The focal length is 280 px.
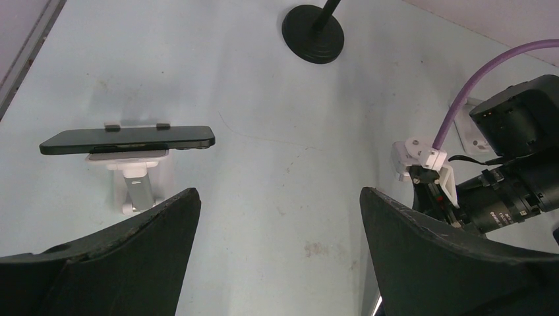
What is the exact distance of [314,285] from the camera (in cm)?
37.1

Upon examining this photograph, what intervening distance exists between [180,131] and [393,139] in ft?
1.145

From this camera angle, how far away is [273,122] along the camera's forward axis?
0.422 metres

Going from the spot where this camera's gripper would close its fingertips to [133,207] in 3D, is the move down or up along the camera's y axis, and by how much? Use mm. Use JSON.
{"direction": "down", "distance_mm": 36}

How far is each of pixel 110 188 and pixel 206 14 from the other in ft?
0.973

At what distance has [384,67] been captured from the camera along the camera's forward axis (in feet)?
1.730

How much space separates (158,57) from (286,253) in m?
0.323

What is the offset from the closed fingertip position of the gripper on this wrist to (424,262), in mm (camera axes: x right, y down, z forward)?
(44, 12, -68)

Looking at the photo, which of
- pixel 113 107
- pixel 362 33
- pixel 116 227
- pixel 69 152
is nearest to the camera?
pixel 116 227

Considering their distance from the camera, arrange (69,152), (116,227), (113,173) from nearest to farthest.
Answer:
(116,227) < (69,152) < (113,173)

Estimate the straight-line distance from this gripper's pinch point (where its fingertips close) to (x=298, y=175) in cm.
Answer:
26.2

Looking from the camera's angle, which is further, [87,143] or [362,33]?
[362,33]

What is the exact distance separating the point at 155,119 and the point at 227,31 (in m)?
0.182

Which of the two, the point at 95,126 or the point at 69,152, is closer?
the point at 69,152

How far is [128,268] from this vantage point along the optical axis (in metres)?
0.082

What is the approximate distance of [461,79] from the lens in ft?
1.926

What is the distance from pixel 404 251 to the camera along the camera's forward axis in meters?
0.095

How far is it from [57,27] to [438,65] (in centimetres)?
64.8

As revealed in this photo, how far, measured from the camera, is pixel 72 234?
1.007ft

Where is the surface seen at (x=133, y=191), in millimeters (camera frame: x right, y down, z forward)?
(-149, 33, 284)

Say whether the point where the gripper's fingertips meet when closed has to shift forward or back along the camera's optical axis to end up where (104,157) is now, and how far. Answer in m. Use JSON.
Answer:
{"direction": "forward", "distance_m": 0.092}

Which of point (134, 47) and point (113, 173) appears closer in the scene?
point (113, 173)

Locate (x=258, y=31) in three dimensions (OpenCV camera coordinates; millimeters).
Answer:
(-38, -207, 461)

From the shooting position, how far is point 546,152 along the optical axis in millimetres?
261

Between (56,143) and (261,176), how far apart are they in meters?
0.228

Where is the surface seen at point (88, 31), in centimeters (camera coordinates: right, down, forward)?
(-26.0, -17.1, 37.7)

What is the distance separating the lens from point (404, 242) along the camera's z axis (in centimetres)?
9.6
